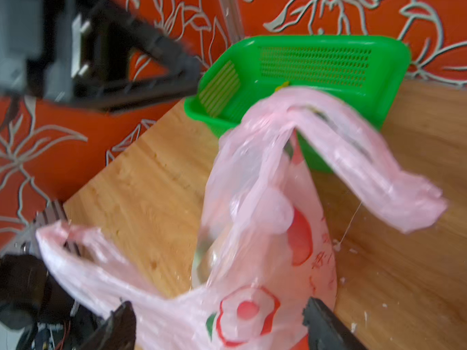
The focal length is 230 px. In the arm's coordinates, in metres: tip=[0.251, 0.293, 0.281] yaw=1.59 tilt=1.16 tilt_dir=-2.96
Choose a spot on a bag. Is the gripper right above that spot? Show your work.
Bag: at (219, 334)
Going straight down, the gripper lands at: (272, 341)
Offset right in the picture ≈ -0.037 m
Offset up in the picture ≈ 0.004 m
Picture right, in the arm's axes = (cos(yaw), sin(yaw)) = (cos(1.59), sin(1.59)) = (-0.019, 1.000)
Picture up, in the arm's axes = (-sin(yaw), cos(yaw)) = (-1.000, -0.019)
Move = offset right × picture right + offset up × picture up = -0.037 × (-0.019, 1.000) + 0.004 × (-1.000, -0.019) = (-0.003, -0.037) m
Goal = tip + move = (0.251, 0.293) + (-0.003, -0.037) = (0.248, 0.256) m
Length of the move = √((-0.003)² + (-0.037)²) = 0.037 m
Lined up (within 0.02 m)? 0.037 ≥ 0.02, so no
